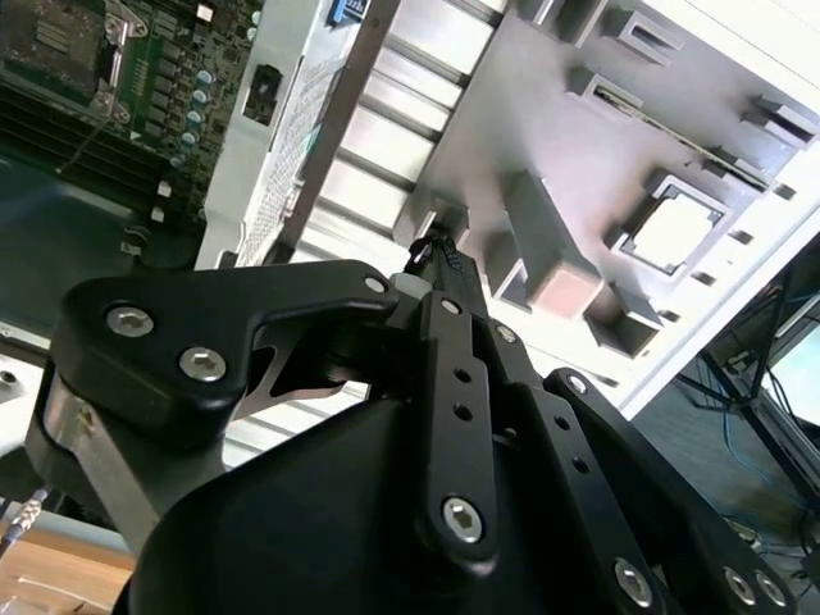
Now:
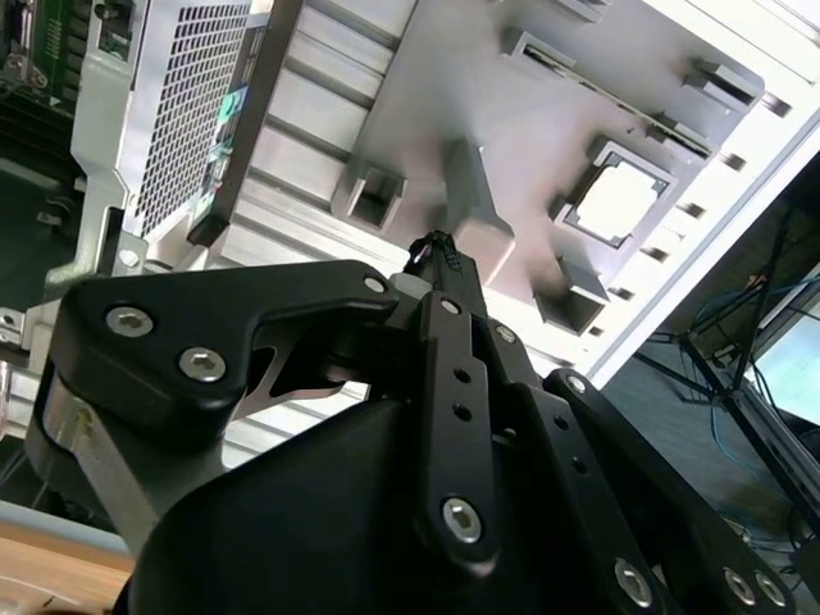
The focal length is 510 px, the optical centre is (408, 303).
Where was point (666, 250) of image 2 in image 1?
[714, 275]
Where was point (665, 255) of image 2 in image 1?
[713, 280]
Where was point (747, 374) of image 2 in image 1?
[764, 383]
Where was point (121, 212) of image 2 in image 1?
[235, 255]
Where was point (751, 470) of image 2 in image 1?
[763, 476]
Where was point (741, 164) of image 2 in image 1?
[791, 194]
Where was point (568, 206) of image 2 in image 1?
[625, 236]
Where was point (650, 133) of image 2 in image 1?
[707, 167]
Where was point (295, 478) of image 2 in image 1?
on the gripper
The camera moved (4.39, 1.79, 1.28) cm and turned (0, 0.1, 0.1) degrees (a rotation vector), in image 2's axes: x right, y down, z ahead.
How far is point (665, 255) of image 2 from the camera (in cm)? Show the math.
Same point in image 1: (713, 280)
Lens distortion: small
With the camera's turn undone = (713, 280) rotated by (0, -0.1, -0.1) degrees = (712, 279)
Parallax in x = 712 - 665 = 47 px
Pixels from centre = 712 - 408 = 304 px
Depth = (focal length * move right - pixels from centre * move ahead) / parallax = (510 * 4.39 - 304 * 1.28) / 47 = (2238.9 - 389.12) / 47 = 1849.78 / 47 = 39.4 cm
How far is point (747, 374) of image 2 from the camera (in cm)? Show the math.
Same point in image 1: (764, 383)
Lens distortion: small
With the camera's turn undone = (764, 383) rotated by (0, -0.1, -0.1) degrees = (763, 382)
Parallax in x = 763 - 747 = 16 px
Pixels from centre = 763 - 408 = 355 px
Depth = (focal length * move right - pixels from centre * move ahead) / parallax = (510 * 4.39 - 355 * 1.28) / 16 = (2238.9 - 454.4) / 16 = 1784.5 / 16 = 111.5 cm
